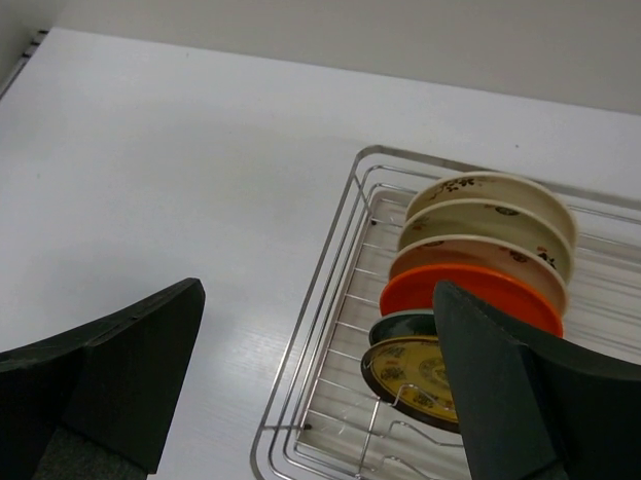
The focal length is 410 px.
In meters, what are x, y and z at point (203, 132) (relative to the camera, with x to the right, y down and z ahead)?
(-0.174, -0.160, 0.601)

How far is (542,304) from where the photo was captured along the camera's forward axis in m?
0.293

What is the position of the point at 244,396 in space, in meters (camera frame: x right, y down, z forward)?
(-0.085, 0.175, 0.455)

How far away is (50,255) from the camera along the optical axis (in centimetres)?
55.9

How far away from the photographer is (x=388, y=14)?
1.636 feet

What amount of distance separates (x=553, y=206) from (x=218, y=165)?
42.7 centimetres

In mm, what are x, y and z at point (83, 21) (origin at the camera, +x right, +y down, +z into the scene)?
(-410, -380, 701)

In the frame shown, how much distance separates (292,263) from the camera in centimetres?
50.4

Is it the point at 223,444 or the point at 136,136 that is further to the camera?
the point at 136,136

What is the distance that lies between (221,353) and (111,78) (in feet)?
1.643

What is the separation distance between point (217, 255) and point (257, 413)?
0.198m

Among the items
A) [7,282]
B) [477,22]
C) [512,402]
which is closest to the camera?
[512,402]

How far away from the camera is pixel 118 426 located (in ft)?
0.310

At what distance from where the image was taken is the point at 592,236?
448 mm

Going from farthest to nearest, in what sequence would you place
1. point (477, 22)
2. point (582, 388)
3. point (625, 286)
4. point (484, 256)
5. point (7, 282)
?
point (7, 282) > point (477, 22) > point (625, 286) > point (484, 256) > point (582, 388)

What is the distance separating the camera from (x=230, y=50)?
65.0 cm

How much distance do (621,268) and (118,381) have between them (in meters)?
0.499

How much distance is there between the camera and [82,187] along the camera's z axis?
0.594 m

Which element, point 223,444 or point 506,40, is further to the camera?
point 506,40

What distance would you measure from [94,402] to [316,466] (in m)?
0.389

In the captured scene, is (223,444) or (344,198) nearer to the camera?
(223,444)

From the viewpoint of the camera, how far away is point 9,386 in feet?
0.207

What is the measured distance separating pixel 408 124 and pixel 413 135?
18 millimetres
